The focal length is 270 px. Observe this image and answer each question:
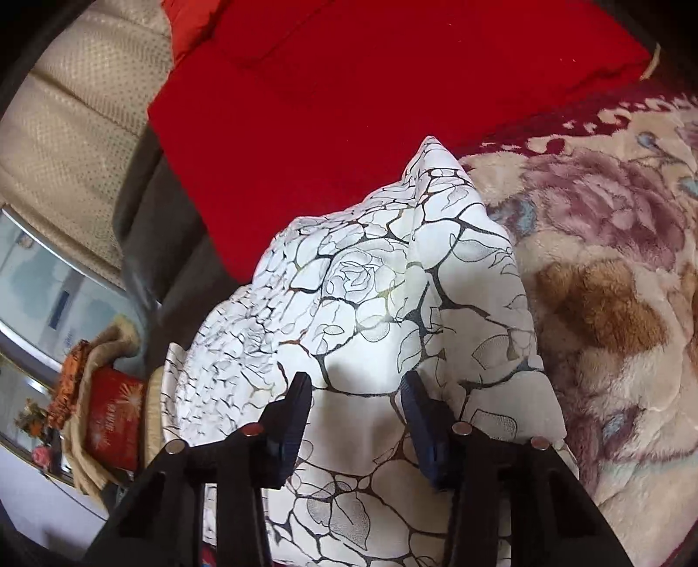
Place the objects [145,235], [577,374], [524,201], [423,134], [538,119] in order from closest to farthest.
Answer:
[577,374] → [524,201] → [538,119] → [423,134] → [145,235]

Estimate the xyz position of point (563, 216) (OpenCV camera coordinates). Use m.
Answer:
(0.125, -0.054, 0.118)

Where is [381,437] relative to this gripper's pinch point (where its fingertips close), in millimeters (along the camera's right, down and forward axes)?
(12, 26, -12)

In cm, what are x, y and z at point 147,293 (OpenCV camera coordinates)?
(-73.0, -4.7, 74.1)

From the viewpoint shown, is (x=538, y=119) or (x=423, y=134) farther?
(x=423, y=134)

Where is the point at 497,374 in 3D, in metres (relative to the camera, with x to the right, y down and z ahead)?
(0.054, 0.025, 0.088)

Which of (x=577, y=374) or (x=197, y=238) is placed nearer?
(x=577, y=374)

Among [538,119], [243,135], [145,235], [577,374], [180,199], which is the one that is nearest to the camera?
[577,374]

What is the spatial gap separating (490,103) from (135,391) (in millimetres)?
1034

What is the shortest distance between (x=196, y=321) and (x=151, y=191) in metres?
0.35

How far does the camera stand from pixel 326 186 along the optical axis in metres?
0.35

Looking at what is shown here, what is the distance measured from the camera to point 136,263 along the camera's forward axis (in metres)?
0.63

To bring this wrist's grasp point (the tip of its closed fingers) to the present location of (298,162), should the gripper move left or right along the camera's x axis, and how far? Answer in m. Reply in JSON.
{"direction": "left", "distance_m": 0.081}

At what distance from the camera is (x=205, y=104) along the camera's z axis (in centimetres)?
32.2

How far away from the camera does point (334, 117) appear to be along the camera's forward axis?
30.0 centimetres

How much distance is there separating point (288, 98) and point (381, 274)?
0.34 metres

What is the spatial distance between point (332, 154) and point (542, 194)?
0.28 metres

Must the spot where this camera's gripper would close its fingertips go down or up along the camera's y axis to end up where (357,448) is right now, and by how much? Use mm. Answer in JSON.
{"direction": "down", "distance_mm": 33}

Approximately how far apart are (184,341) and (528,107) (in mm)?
889

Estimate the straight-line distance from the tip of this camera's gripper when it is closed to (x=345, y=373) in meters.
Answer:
0.01

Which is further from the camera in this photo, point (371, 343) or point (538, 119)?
point (538, 119)

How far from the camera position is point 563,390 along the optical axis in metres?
0.09

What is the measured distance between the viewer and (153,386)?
610 millimetres

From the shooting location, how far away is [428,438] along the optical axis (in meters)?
0.08

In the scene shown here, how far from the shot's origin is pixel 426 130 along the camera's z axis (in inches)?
10.85

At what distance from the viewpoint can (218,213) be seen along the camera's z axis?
1.333 feet

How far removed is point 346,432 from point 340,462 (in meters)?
0.02
